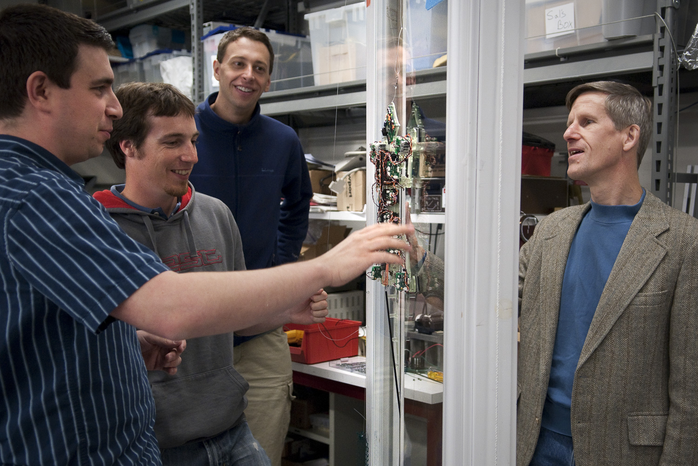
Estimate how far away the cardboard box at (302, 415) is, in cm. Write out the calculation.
Edge pixels: (302, 399), (302, 429)
Real span ≈ 12.4 cm
Apparent span = 429 - 399 = 30 px
Focal length ≈ 550 px
Depth = focal length × real span / apparent span = 550 × 12.4 / 30 = 227.3 cm
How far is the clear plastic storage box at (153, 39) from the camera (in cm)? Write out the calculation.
Edge pixels: (130, 42), (184, 32)
Real span ≈ 31.0 cm
Apparent span = √((184 - 130)² + (42 - 32)²) = 55 px
Depth = focal length × real span / apparent span = 550 × 31.0 / 55 = 310.0 cm
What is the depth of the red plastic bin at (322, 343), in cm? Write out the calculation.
Edge pixels: (290, 345), (358, 334)
Real span ≈ 26.9 cm
Apparent span = √((358 - 290)² + (345 - 334)²) = 69 px
Depth = focal length × real span / apparent span = 550 × 26.9 / 69 = 214.4 cm
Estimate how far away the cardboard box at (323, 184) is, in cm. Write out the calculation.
Edge pixels: (309, 177), (335, 177)
Real span ≈ 11.3 cm
Apparent span = 335 - 309 = 26 px
Depth = focal length × real span / apparent span = 550 × 11.3 / 26 = 239.0 cm
